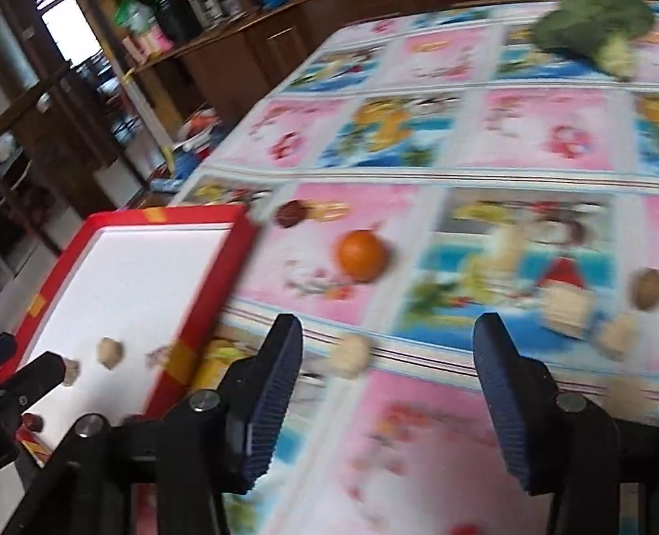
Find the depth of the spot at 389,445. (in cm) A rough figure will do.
~20 cm

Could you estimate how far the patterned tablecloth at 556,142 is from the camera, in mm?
~276 mm

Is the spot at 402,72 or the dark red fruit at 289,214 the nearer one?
The dark red fruit at 289,214

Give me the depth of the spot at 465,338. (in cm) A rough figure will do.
~22 cm

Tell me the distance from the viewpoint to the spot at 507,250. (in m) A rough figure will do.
~0.24 m

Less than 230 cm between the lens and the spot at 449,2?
Yes

